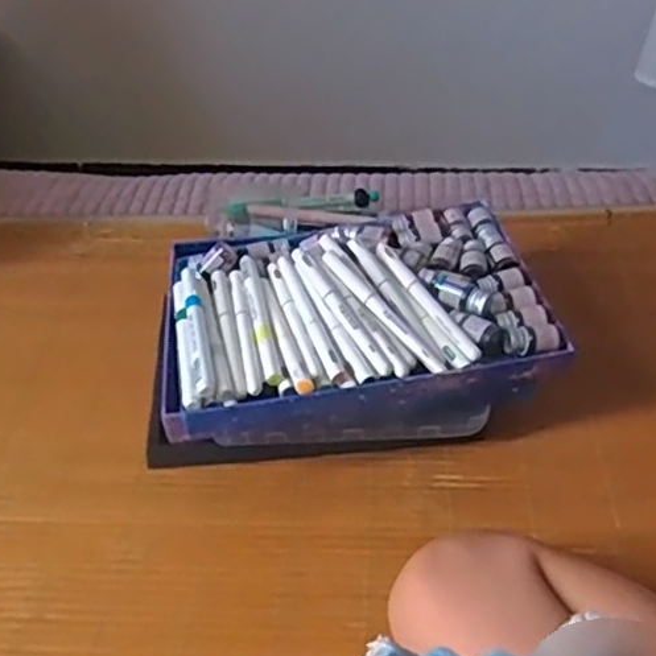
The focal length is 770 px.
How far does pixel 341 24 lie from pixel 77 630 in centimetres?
124.3

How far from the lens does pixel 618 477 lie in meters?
0.575

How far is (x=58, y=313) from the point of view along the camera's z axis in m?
0.735

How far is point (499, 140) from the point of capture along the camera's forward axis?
1430 millimetres

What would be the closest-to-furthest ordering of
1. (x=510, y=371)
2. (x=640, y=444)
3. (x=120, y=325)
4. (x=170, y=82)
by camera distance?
(x=510, y=371) < (x=640, y=444) < (x=120, y=325) < (x=170, y=82)

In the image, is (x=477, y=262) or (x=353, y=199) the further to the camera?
(x=353, y=199)

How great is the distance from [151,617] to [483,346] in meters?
0.293

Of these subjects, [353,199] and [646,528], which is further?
[353,199]

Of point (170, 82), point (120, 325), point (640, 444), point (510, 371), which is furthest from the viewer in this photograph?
point (170, 82)

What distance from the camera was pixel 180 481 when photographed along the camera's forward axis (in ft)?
1.959

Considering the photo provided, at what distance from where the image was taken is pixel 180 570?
0.546 metres

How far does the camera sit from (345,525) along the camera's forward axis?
22.19 inches

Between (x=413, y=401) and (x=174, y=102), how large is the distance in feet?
3.921

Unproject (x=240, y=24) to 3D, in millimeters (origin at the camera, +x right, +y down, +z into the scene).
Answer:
(-169, -592, 1516)

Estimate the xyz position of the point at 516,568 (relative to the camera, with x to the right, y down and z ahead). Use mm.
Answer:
(109, 139, 444)

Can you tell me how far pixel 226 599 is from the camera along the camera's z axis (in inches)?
20.88

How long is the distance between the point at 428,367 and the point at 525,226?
0.942 feet

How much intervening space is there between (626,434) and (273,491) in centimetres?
28.1

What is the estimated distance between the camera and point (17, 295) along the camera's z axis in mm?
755

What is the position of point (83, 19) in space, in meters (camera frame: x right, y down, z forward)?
(-0.459, -0.582, 1.476)

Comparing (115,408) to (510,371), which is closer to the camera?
(510,371)

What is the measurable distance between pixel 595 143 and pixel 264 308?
0.952 m

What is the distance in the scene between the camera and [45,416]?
0.650 m
